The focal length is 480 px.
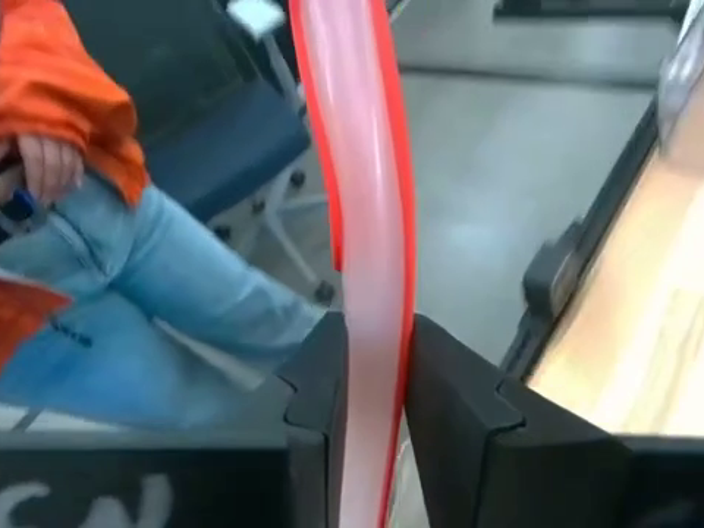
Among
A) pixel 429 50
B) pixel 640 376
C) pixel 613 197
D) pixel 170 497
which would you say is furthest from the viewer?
pixel 429 50

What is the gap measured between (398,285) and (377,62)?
41 mm

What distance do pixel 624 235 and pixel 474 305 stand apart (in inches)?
34.89

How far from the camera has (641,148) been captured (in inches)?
20.13

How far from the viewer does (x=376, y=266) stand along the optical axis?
0.09m

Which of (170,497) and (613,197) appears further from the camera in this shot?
(613,197)

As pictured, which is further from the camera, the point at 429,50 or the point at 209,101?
the point at 429,50

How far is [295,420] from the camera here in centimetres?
6.0

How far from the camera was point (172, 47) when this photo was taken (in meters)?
1.33

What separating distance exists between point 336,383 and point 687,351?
0.41 m

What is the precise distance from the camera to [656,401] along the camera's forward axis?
0.36m

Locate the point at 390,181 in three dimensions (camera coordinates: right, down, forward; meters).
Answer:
(0.007, -0.016, 0.089)

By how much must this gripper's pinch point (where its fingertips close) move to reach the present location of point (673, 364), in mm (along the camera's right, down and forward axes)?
(245, 60, 267)

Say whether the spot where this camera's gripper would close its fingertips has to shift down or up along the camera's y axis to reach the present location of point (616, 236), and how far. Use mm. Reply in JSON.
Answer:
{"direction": "up", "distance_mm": 44}

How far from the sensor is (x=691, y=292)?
0.41 m

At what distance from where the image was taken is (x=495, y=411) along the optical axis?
65 mm

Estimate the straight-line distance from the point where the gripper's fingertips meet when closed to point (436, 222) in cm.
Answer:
147.6

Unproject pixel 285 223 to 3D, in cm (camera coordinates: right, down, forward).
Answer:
(-25.0, -15.0, 174.7)

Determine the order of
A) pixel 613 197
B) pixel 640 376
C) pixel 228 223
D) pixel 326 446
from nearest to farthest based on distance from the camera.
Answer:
1. pixel 326 446
2. pixel 640 376
3. pixel 613 197
4. pixel 228 223

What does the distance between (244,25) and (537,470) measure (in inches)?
48.91

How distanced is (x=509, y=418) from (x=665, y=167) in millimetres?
531

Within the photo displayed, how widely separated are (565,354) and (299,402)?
0.40 metres

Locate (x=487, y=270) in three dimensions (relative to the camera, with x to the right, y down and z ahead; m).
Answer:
(0.389, 0.019, 1.380)

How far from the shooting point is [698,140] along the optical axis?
50.0cm

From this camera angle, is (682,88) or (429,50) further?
(429,50)

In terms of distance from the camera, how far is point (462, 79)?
1963mm

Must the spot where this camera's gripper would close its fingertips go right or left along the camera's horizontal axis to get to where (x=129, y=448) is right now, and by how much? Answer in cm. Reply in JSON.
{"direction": "left", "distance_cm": 2.1}
